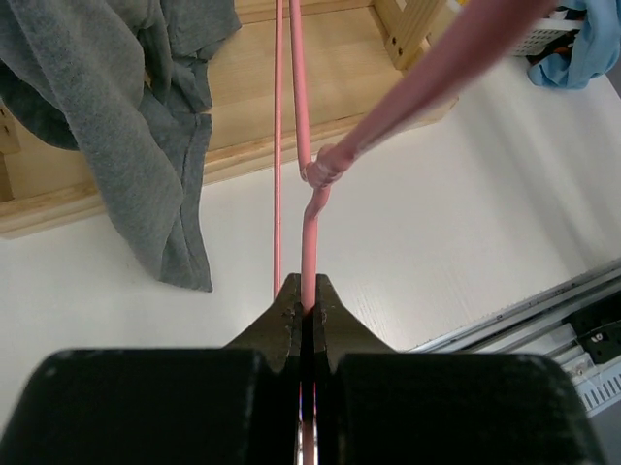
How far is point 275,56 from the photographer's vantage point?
508 mm

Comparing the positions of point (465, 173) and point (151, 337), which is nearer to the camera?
point (151, 337)

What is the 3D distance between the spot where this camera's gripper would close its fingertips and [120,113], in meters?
0.12

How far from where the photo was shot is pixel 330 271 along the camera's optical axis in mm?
457

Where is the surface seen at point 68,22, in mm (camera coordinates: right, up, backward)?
(-86, 76, -132)

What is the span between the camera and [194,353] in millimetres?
34

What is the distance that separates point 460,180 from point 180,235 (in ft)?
1.27

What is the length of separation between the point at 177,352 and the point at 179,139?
402mm

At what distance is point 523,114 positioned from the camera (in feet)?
1.97

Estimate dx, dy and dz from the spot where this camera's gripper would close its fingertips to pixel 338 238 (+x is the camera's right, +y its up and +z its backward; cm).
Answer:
(3.4, 1.4, -32.1)

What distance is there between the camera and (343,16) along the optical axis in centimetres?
56.9

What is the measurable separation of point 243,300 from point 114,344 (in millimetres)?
138

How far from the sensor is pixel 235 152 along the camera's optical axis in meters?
0.43

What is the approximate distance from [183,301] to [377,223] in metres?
0.25

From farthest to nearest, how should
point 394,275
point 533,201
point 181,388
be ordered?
point 533,201 > point 394,275 > point 181,388

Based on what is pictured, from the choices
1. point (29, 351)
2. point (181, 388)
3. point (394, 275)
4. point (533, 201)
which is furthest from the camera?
point (533, 201)

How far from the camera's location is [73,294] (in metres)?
0.39

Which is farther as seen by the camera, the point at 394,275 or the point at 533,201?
the point at 533,201

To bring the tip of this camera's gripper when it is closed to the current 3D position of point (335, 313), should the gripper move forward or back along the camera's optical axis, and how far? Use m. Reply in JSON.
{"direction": "back", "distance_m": 0.049}

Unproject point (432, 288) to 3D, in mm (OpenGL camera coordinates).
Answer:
(154, -67, -481)

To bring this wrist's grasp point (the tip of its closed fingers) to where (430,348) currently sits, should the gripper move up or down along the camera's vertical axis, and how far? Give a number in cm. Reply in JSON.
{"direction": "down", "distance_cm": 12.0}

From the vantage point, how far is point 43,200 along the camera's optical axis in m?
0.37

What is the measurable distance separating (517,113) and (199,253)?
537 mm

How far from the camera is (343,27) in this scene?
0.56m

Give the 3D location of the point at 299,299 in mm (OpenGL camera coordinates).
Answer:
(-4, -19, -111)

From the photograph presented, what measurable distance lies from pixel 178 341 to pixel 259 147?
23.3 cm

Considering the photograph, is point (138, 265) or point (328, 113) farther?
point (328, 113)
